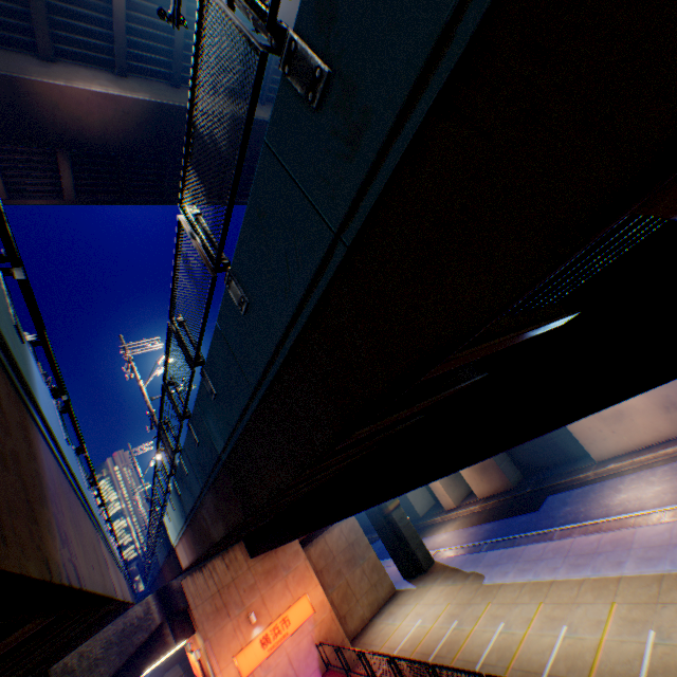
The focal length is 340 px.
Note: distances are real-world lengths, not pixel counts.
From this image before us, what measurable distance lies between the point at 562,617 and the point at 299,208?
17879 millimetres

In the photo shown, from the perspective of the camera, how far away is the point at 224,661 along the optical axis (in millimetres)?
16703

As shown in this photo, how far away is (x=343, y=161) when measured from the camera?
8.13 ft

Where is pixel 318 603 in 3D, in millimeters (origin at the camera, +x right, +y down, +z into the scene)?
(-1140, 15436, 19719)

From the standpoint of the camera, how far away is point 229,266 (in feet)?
14.6

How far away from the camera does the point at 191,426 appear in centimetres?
784

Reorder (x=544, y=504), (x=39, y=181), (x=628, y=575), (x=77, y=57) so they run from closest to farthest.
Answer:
(x=77, y=57)
(x=628, y=575)
(x=39, y=181)
(x=544, y=504)

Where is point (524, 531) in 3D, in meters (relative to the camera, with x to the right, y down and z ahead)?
(11.96, 12.44, 21.81)

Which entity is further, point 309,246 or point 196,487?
point 196,487

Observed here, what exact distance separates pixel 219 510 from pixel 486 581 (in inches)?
692

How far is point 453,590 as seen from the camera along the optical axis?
64.3 ft

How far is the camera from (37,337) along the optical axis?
4.97 metres

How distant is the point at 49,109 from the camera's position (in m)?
10.8

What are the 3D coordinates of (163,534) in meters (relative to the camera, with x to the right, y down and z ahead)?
(-9.94, 11.14, 19.22)

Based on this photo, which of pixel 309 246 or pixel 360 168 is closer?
pixel 360 168

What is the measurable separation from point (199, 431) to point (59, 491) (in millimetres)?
5348

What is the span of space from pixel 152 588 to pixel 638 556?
6531cm

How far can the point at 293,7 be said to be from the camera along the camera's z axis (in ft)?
39.7

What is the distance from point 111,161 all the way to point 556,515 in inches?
1204

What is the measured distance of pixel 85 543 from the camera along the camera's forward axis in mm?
2891

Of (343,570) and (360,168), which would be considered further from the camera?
(343,570)

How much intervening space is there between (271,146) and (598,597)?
60.2ft

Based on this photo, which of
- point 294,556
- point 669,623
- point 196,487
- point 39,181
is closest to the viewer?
point 196,487
